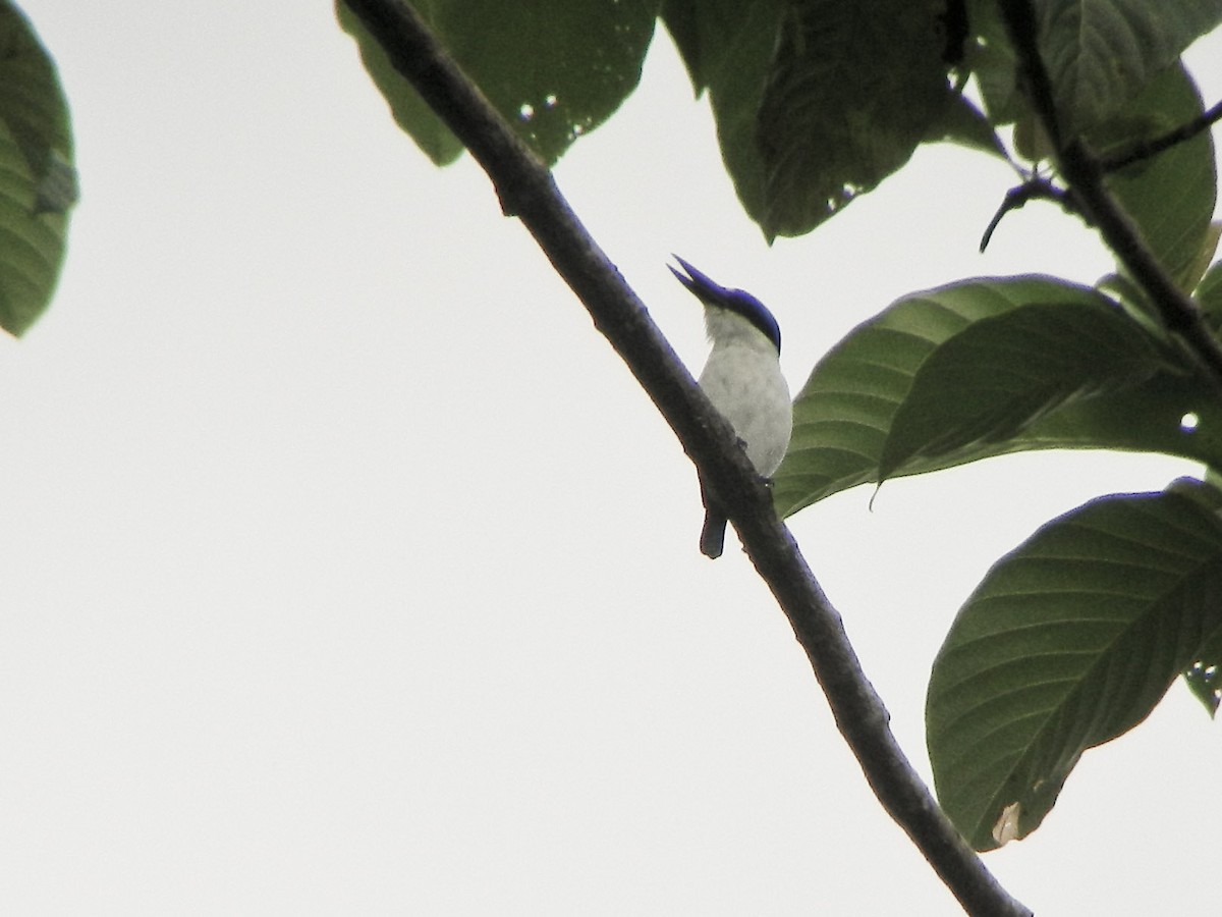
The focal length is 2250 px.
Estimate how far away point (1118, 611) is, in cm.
136.8
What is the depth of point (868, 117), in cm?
124.1
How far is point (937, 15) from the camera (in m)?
1.225
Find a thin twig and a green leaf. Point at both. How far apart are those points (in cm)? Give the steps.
Thin twig: pixel (1022, 197), depth ≈ 119.0 cm
Green leaf: pixel (1015, 374), depth ≈ 127.9 cm
Difference in the image plane ≈ 9.1 cm
Depth difference = 127.9 − 119.0 = 8.9 cm
Distance = √(difference in the image plane² + depth difference²) = √(9.1² + 8.9²) = 12.7 cm
